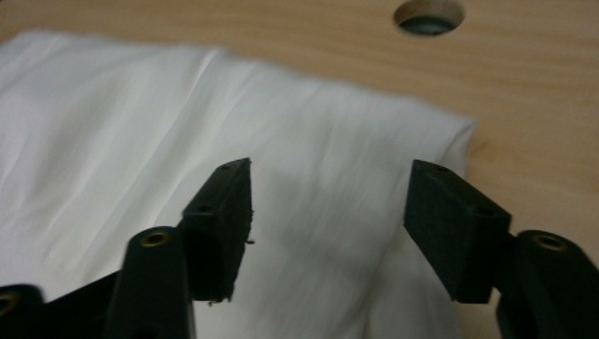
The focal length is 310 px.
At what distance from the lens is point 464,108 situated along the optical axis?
0.18 meters

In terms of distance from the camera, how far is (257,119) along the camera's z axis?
20.9 cm

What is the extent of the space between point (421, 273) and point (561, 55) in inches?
6.44

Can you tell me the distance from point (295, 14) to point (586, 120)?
0.21 metres

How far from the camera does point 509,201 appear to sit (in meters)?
0.15

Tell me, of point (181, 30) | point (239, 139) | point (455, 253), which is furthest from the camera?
point (181, 30)

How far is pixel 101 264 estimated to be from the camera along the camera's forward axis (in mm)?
178

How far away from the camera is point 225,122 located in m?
0.21

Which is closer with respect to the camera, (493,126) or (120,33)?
(493,126)

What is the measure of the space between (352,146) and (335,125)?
2.0 centimetres

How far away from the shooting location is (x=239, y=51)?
0.831ft

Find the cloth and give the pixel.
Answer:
(141, 120)

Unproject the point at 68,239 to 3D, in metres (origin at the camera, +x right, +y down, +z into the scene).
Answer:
(-0.144, 0.044, 0.191)

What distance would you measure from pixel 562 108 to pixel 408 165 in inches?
3.58

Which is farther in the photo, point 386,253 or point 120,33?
point 120,33

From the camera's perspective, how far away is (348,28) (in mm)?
240

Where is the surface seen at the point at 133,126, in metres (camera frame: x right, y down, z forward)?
(-0.125, -0.032, 0.231)

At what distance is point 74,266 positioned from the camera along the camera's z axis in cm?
18.0
